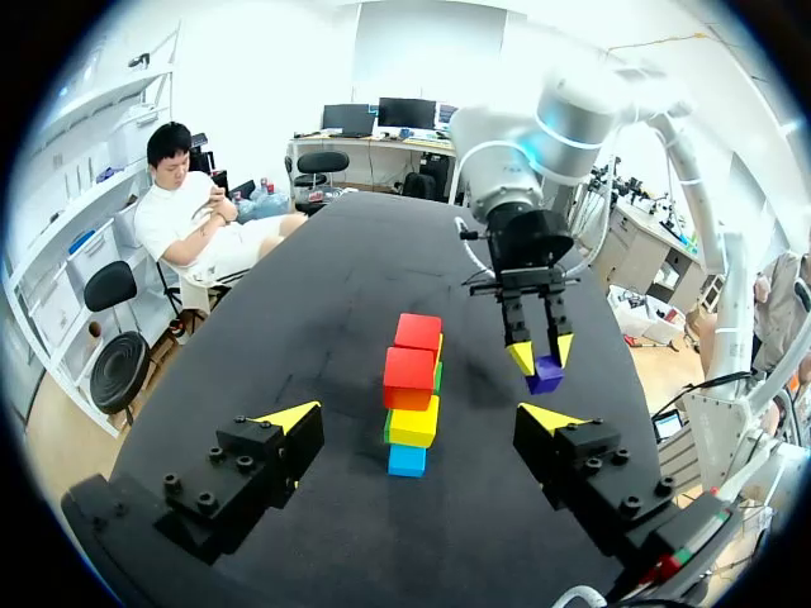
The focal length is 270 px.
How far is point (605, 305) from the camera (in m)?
0.450
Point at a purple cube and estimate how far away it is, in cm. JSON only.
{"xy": [548, 376], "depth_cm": 24.4}
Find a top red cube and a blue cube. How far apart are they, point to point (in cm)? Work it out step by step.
Top red cube: at (418, 329), depth ~ 18.8 cm
Blue cube: at (407, 461), depth ~ 19.6 cm
Offset across the image ~ 11.2 cm
Depth offset = 19.6 - 18.8 = 0.8 cm
Straight-line distance = sqrt(offset across the image**2 + depth offset**2) = sqrt(11.2**2 + 0.8**2) = 11.2 cm
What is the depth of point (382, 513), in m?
0.181
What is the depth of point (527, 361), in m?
0.252
